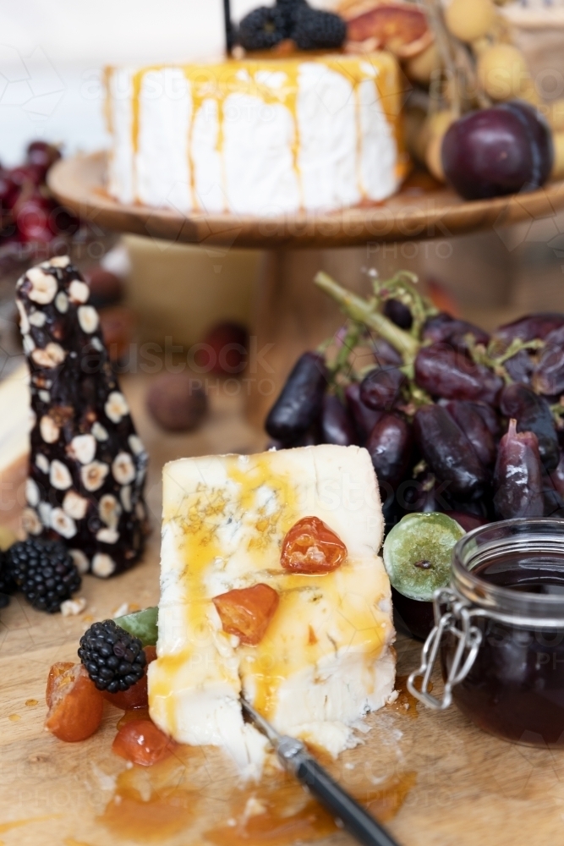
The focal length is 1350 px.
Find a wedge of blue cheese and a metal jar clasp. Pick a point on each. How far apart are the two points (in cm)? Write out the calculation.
Wedge of blue cheese: at (309, 618), depth ≈ 44.7 cm
Metal jar clasp: at (462, 655), depth ≈ 43.6 cm
Difference in the image plane ≈ 5.1 cm
Depth difference = 44.7 − 43.6 = 1.1 cm
Total distance = √(difference in the image plane² + depth difference²) = √(5.1² + 1.1²) = 5.2 cm
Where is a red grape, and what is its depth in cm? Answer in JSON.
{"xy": [518, 475], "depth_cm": 47.8}
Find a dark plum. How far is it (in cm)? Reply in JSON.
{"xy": [496, 152], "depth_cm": 58.3}
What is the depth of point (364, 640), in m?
0.44
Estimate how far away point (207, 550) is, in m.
0.47
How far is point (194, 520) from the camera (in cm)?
47.4
